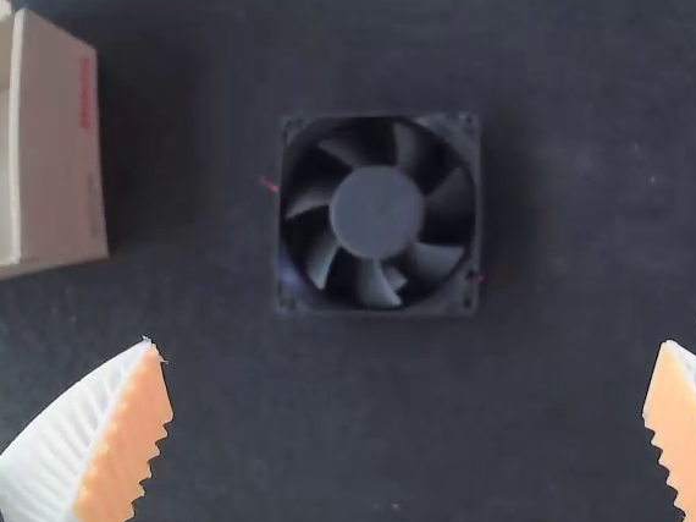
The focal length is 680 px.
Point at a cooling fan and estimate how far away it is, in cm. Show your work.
Location: (381, 194)
Opposite edges: (280, 210), (479, 214)
Apparent size = sqrt((479 - 280)^2 + (214 - 210)^2) = 199 px
True size ≈ 8.9 cm
Depth = focal length * true size / apparent size = 680 * 8.9 / 199 = 30.4 cm
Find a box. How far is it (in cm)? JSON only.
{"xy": [53, 223], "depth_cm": 29.5}
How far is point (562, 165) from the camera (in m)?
0.33
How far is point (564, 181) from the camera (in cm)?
32.7
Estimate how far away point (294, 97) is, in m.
0.34
